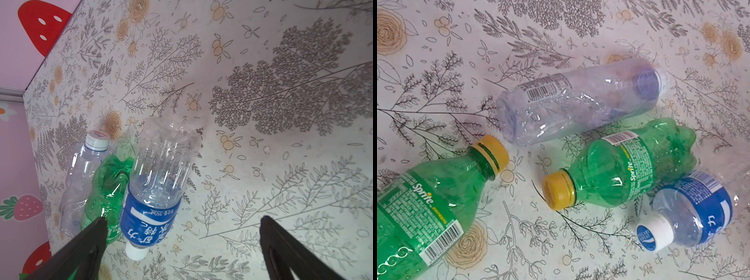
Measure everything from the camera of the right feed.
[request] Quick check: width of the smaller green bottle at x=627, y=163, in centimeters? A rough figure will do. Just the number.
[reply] 6
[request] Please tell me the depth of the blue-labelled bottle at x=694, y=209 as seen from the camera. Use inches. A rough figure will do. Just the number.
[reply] 12
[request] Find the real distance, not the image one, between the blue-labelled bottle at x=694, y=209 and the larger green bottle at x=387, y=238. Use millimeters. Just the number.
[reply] 257
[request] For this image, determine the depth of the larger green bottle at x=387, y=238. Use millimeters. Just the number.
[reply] 202
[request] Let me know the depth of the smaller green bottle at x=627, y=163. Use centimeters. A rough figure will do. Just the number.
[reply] 28
